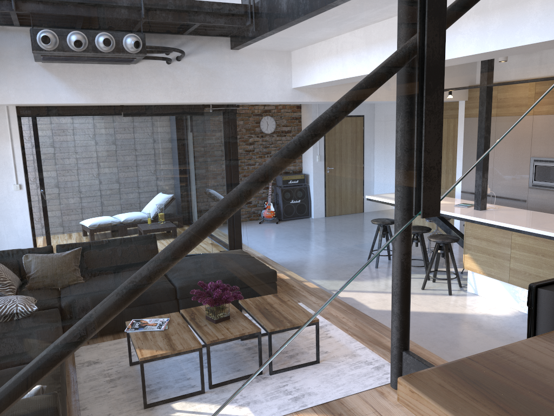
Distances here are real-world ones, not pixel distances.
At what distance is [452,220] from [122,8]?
813 cm

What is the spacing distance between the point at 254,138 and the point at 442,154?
0.24 meters

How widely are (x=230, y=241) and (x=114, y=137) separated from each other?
15cm

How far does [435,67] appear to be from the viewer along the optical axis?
1.79 feet

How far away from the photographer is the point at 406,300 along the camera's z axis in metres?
0.63

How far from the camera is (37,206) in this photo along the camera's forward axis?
1.31 ft

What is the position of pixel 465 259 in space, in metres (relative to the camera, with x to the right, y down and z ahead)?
(2.14, 0.50, 5.46)

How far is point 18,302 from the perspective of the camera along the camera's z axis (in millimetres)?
405

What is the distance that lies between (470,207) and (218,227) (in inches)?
232

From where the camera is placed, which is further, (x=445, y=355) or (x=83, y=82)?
(x=445, y=355)

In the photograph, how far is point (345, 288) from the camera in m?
5.78

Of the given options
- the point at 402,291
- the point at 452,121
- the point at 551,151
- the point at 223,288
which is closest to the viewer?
the point at 223,288

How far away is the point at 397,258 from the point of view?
0.62m

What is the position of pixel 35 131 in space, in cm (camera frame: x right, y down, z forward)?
(-20, -7, 39)

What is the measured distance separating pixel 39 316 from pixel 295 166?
0.90 feet

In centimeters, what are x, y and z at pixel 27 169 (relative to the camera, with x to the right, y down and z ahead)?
(-20, -4, 39)

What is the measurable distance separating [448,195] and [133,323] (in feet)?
26.6

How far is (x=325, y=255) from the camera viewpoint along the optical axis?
53 cm

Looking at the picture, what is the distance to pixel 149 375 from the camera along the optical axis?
463 millimetres

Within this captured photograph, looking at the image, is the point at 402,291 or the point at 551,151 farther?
the point at 551,151

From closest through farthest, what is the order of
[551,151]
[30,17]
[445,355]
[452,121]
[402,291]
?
[30,17] < [452,121] < [402,291] < [445,355] < [551,151]

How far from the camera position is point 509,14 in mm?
586

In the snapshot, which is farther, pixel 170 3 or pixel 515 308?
pixel 515 308
